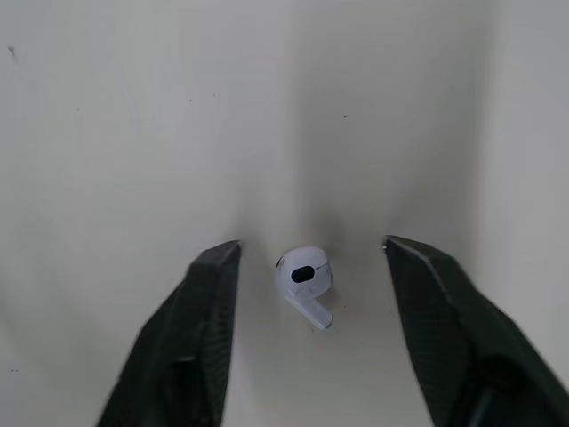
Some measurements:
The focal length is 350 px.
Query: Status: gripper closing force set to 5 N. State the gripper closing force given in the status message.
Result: The gripper closing force is set to 5 N.
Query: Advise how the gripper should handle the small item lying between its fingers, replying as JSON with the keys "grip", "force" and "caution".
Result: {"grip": "close both fingers evenly on the sides of the item", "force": "light", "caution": "it is small and smooth, so close slowly to keep it from slipping or being scratched"}
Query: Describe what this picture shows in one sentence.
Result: A single white earbud lies on a pale, slightly marked surface between the two dark fingers of a gripper.
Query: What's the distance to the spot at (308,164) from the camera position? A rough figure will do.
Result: About 10 centimetres
